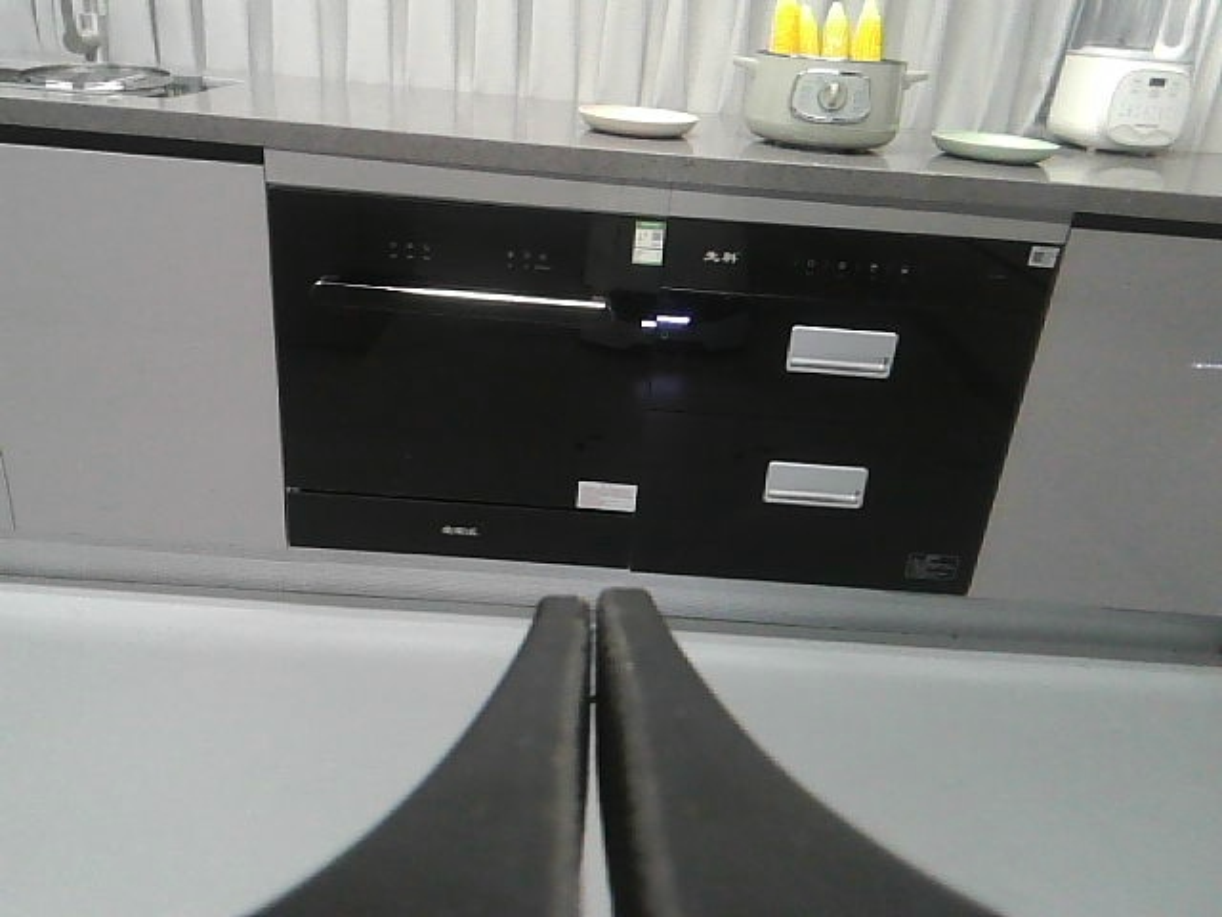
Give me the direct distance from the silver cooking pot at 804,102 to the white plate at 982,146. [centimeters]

About 30.0 centimeters.

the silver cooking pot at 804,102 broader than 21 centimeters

No.

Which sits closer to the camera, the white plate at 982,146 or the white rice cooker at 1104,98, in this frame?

The white plate.

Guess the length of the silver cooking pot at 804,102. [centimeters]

About 23.7 centimeters.

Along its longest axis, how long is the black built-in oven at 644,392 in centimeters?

About 117.1 centimeters.

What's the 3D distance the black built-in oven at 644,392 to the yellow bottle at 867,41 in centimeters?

About 67.0 centimeters.

